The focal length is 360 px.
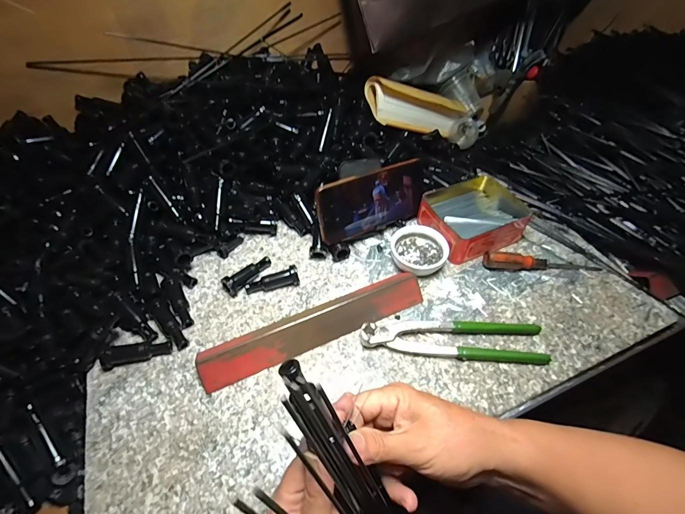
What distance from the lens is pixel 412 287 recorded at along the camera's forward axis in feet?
1.40

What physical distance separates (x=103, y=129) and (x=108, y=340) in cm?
30.1

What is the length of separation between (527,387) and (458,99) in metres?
0.56

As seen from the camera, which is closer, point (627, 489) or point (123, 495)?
point (627, 489)

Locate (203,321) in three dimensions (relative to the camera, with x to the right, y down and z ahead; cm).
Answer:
(-16.3, 7.6, 41.8)

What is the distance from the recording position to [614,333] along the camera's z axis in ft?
1.35

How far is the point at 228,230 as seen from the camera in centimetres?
49.0

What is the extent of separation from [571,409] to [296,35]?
95.0 cm

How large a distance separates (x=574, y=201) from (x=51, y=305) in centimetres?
68.5

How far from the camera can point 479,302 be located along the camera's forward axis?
435 millimetres

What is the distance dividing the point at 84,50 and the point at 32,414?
0.47 m

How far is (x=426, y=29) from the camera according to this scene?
0.54 m

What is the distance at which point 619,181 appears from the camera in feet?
1.70

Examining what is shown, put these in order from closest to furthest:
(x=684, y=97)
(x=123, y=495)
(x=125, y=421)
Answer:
(x=123, y=495), (x=125, y=421), (x=684, y=97)

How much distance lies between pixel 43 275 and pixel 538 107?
0.77 m

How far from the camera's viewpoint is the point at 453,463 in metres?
0.24

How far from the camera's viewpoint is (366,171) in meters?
0.46

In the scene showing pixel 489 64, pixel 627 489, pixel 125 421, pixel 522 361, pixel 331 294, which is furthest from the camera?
pixel 489 64

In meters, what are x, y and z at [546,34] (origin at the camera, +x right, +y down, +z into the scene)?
(0.417, -0.455, 0.729)

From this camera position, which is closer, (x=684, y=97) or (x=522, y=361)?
(x=522, y=361)

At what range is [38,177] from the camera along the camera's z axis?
496 mm

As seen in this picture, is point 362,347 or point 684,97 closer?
point 362,347

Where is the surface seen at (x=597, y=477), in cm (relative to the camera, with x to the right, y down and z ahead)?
(18.9, 16.4, 26.4)
